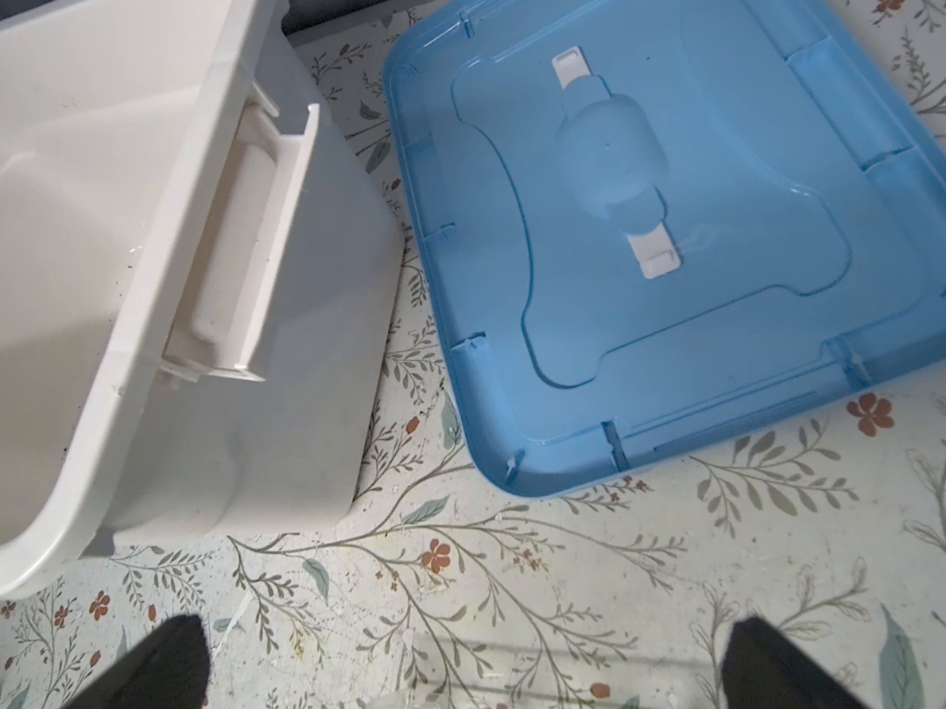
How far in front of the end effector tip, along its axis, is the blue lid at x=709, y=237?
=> ~0.204 m
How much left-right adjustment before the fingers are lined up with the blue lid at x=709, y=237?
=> 0.128 m to the right
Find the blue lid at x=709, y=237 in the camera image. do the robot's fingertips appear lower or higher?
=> lower
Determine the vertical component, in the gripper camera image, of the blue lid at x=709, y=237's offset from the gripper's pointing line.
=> 0.009 m up
